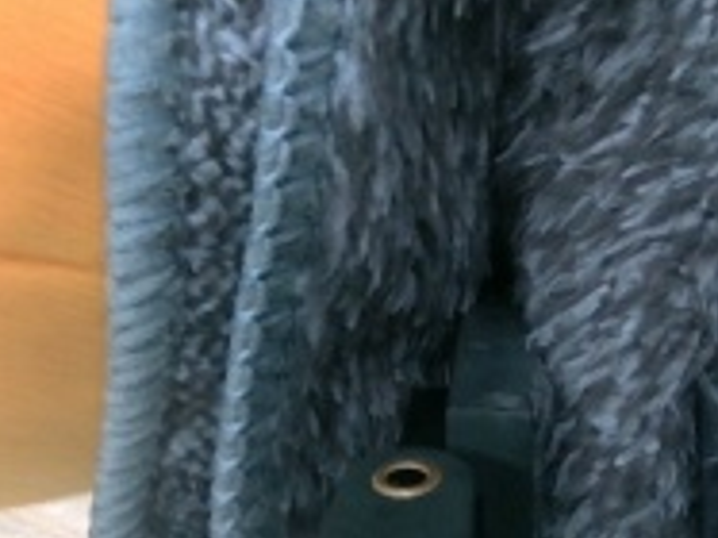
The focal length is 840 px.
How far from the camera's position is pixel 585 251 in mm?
79

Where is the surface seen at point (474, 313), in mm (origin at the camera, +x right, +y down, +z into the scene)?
(12, 5, 88)

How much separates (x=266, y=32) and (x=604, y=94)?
32 mm

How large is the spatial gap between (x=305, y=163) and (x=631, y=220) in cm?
3.1

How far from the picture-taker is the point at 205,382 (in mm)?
88

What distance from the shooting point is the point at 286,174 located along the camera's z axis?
78 mm

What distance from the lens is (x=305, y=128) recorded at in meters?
0.081

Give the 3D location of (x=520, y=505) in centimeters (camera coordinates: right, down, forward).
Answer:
(1.4, 2.1, 7.2)

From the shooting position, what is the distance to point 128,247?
83 mm

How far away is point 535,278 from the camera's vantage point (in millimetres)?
82

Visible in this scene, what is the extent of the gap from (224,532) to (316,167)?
3.8cm

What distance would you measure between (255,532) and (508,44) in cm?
5.5

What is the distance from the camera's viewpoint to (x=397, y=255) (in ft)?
0.273

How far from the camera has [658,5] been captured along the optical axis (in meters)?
0.076

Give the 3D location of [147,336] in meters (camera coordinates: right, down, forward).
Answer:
(-0.020, 0.007, 0.086)

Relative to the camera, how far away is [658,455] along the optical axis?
74mm

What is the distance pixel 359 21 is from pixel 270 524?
0.050 meters
